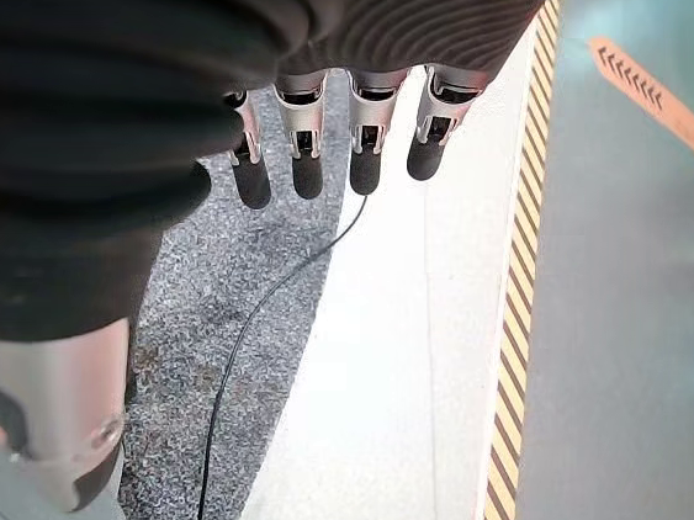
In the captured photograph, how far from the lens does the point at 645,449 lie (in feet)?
3.335

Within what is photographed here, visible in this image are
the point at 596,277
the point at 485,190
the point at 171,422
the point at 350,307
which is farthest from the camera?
the point at 596,277

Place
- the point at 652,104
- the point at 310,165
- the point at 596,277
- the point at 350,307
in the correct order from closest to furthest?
the point at 310,165 → the point at 350,307 → the point at 596,277 → the point at 652,104

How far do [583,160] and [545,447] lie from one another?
80.8 cm

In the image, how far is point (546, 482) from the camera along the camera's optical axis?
83.5cm

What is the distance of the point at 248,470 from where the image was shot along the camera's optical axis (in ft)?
1.767

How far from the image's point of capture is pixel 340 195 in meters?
0.712

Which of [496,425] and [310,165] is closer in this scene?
[310,165]

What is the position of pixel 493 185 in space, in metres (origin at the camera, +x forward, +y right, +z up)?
(0.955, 0.351, 0.177)

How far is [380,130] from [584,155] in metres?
1.233

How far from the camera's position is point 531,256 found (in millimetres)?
981

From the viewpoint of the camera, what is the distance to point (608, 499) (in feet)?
2.994

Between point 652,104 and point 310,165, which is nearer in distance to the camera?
point 310,165

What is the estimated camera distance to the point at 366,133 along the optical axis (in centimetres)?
18.5

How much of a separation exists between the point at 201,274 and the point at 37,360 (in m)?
0.540

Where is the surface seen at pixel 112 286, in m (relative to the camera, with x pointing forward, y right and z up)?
(0.049, -0.030, -0.003)

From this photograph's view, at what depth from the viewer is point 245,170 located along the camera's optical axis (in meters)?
0.182

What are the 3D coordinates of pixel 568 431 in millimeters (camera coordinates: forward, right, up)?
(899, 506, -394)

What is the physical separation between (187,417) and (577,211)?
1.093 m

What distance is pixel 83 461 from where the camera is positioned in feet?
0.213

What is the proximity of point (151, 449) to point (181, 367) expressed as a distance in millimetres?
106

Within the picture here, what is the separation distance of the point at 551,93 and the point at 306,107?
1283 millimetres

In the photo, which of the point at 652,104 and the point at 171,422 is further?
the point at 652,104
